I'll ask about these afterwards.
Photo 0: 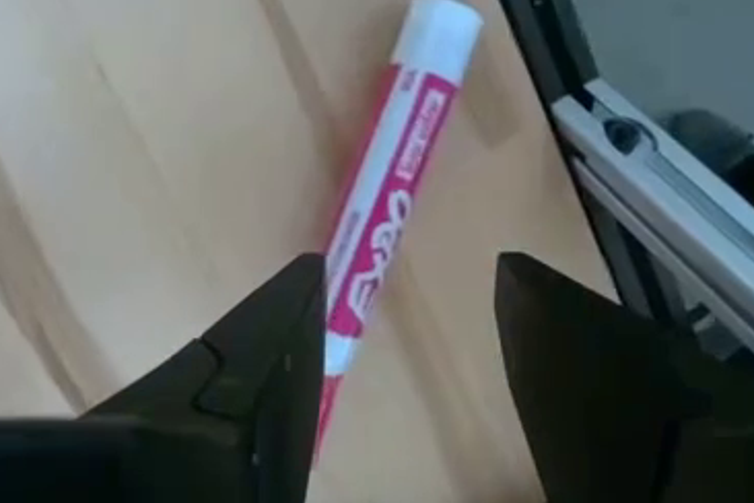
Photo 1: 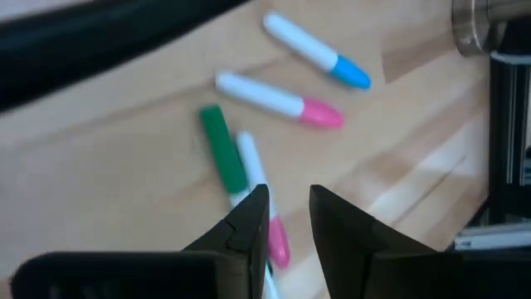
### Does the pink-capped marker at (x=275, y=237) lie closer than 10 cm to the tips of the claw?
yes

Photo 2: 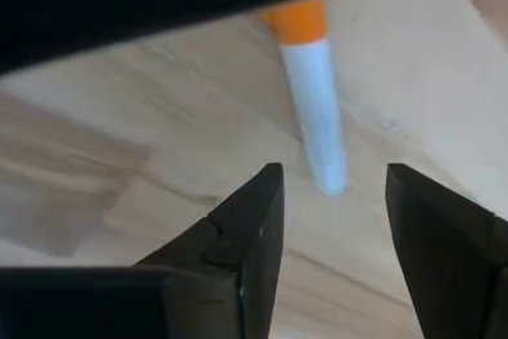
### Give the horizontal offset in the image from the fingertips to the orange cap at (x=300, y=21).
1.0 cm left

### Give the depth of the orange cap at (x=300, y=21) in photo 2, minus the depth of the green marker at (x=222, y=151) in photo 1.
-3.4 cm

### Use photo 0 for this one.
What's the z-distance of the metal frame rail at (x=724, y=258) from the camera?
approximately 15.9 cm

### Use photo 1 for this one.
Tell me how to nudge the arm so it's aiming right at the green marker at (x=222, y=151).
3.2 cm left, 1.0 cm up

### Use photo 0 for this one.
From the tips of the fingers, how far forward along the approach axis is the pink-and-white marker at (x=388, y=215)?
approximately 4.6 cm

